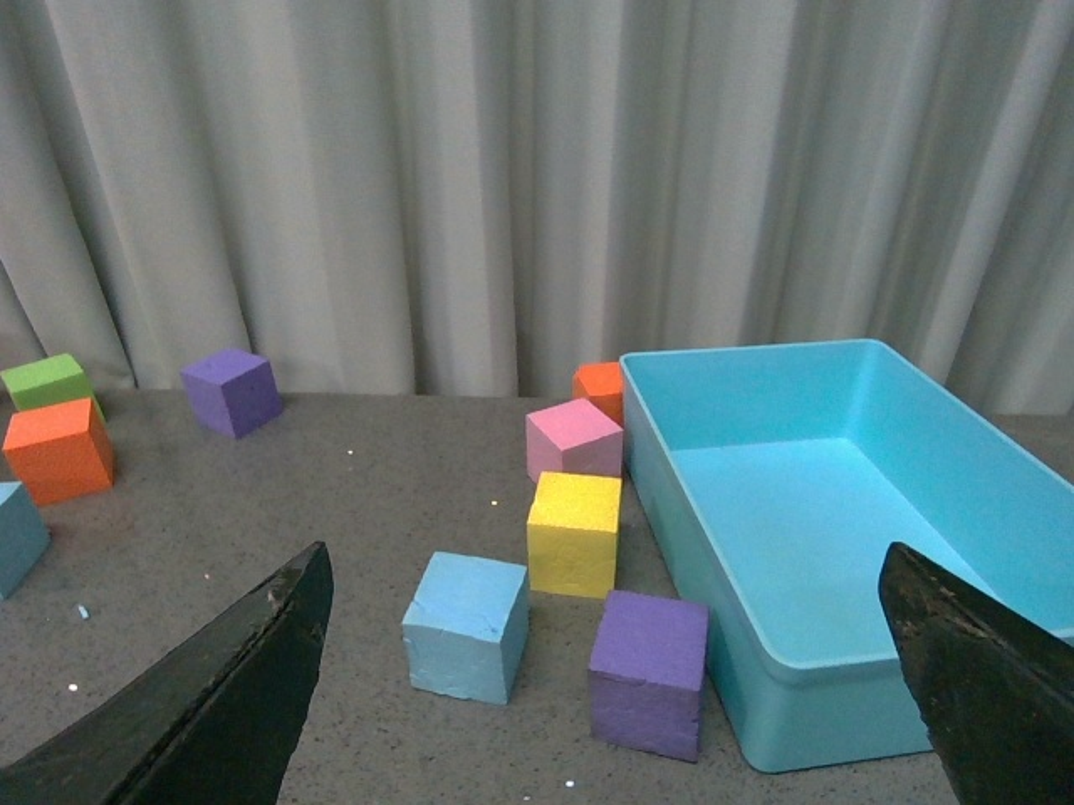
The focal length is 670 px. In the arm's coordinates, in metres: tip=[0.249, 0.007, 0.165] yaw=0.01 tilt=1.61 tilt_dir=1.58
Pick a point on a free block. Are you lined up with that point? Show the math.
Free block: pixel (467, 612)
Spot straight below the gripper: below the image
Error right in the image ≈ -0.057 m
Error up in the image ≈ 0.206 m
Image right, in the arm's axes = (cos(yaw), sin(yaw)) = (cos(0.01), sin(0.01)) = (1.000, 0.010)
Image up, in the arm's axes = (-sin(yaw), cos(yaw)) = (-0.010, 1.000)
Move = error right * image right + error up * image up = -0.057 * (1.000, 0.010) + 0.206 * (-0.010, 1.000) = (-0.059, 0.205) m
Target = tip + move = (0.249, 0.007) + (-0.059, 0.205) = (0.190, 0.212) m
Length of the move = sqrt((-0.059)^2 + 0.205^2) = 0.213 m
Lined up (within 0.02 m)? 0.213 >= 0.02, so no
